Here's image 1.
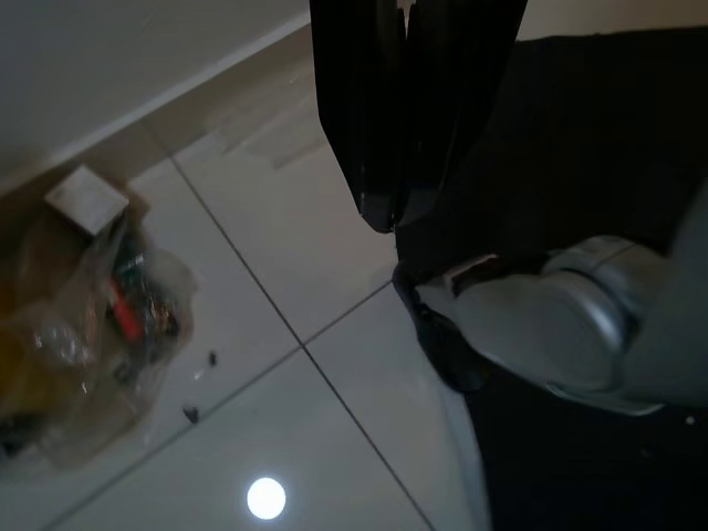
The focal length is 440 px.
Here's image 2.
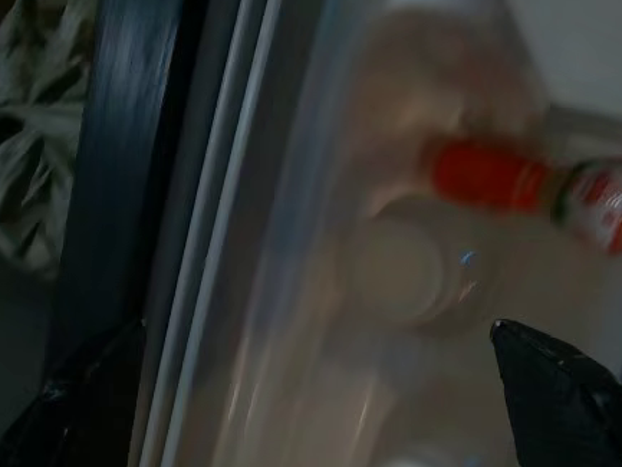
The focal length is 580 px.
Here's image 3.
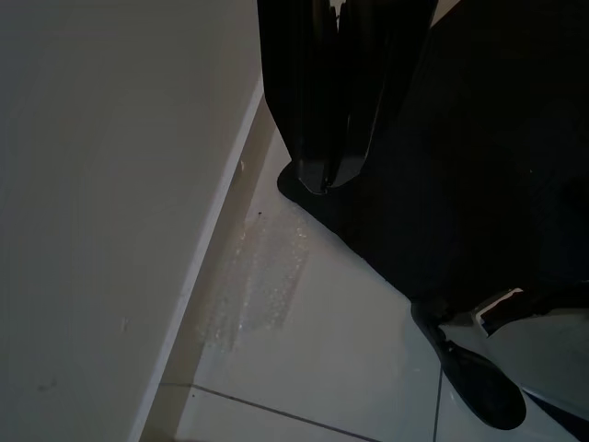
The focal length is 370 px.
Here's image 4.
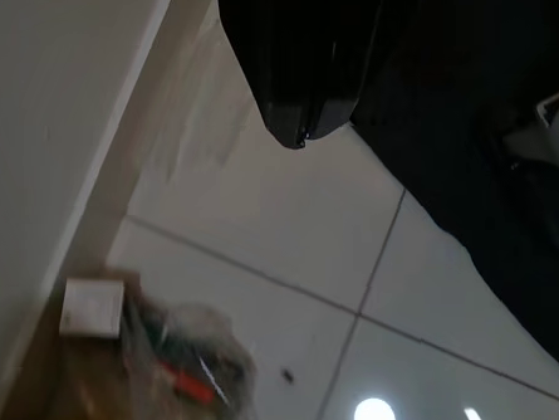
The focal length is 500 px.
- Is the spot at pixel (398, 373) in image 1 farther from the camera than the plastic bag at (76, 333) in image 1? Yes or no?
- yes
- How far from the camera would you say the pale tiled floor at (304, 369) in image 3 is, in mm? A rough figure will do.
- The pale tiled floor at (304, 369) in image 3 sits about 567 mm away.
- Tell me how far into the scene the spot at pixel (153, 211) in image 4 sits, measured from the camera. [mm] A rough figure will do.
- About 734 mm from the camera.
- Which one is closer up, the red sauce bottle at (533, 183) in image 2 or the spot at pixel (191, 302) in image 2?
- the spot at pixel (191, 302) in image 2
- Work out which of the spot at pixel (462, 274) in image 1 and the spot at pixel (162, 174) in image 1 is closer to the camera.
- That would be the spot at pixel (462, 274) in image 1.
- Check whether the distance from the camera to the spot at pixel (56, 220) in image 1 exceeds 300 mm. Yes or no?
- yes
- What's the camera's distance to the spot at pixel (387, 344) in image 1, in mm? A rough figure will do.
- 614 mm, roughly.
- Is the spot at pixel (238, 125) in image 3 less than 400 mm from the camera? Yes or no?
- no
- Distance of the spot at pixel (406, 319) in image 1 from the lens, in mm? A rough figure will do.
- Close to 624 mm.
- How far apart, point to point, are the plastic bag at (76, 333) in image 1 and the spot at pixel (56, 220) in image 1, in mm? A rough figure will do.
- About 179 mm, straight-line.
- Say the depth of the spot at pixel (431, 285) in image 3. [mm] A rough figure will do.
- Maybe 572 mm.
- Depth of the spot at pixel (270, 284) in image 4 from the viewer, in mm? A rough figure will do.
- I'd say 690 mm.
